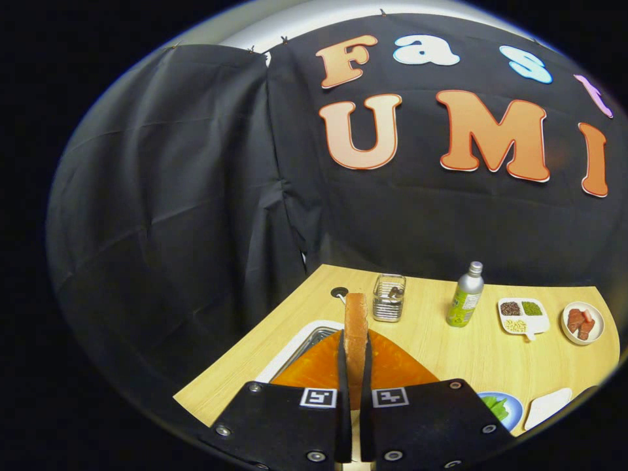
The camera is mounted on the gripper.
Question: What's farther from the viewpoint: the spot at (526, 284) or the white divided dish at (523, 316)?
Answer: spot at (526, 284)

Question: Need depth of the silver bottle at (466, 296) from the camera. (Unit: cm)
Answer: 35.4

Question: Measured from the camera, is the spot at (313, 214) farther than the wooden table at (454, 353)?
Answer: yes

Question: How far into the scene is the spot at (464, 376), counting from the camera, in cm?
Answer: 25.3

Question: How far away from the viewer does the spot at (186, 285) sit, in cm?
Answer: 63.8

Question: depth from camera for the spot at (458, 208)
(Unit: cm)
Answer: 56.9

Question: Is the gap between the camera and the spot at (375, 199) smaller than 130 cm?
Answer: yes

